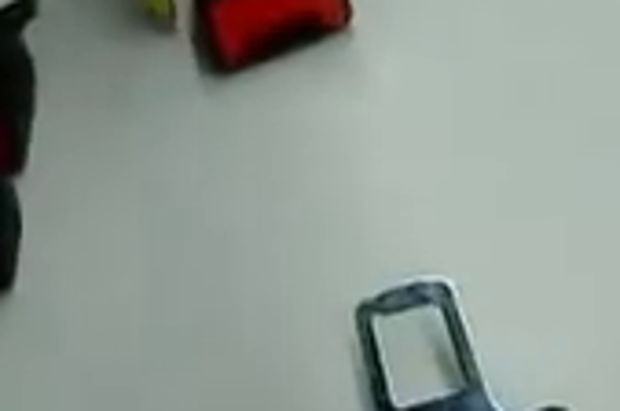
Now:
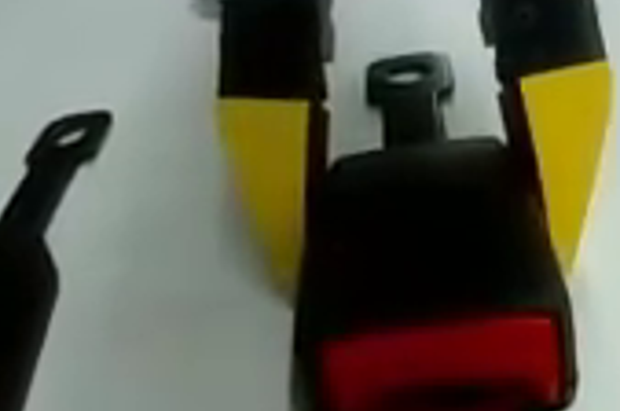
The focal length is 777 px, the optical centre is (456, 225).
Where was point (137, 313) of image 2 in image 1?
[86, 69]
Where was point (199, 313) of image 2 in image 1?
[126, 55]
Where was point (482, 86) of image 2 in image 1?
out of view
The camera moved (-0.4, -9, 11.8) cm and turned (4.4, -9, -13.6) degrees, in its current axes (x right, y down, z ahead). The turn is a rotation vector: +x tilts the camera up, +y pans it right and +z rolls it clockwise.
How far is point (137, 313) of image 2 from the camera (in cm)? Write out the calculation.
Same point in image 1: (86, 69)
Lens distortion: too large to triangulate
Estimated depth ≈ 18.7 cm
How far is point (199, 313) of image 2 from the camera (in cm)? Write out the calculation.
Same point in image 1: (126, 55)
Lens distortion: too large to triangulate
Estimated depth ≈ 18.7 cm
